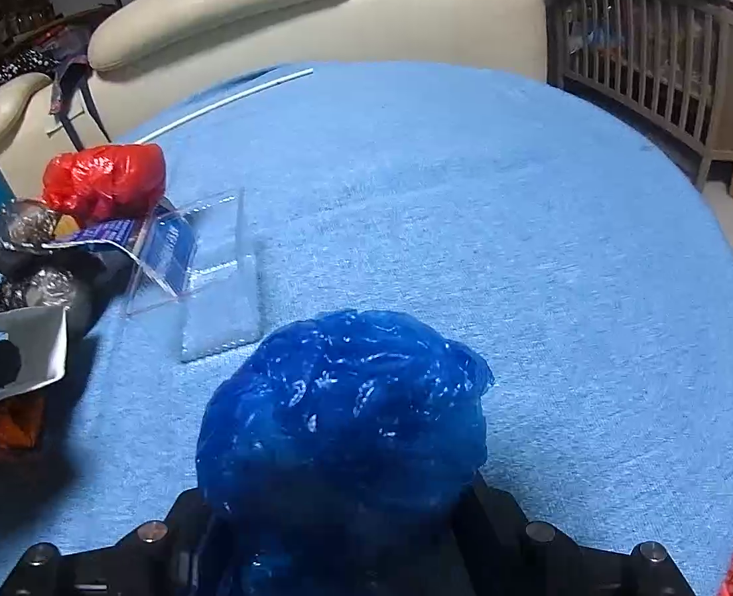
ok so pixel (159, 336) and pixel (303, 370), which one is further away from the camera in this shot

pixel (159, 336)

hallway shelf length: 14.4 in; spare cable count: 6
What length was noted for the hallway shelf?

14.4 in

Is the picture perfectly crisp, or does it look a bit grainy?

It looks a bit grainy and soft, especially toward the background.

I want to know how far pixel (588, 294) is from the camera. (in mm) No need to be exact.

169

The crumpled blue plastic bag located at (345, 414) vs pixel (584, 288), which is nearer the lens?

crumpled blue plastic bag located at (345, 414)

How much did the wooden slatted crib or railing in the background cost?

The photo can't show what it cost, so I can't tell.

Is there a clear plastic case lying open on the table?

Yes, there is.

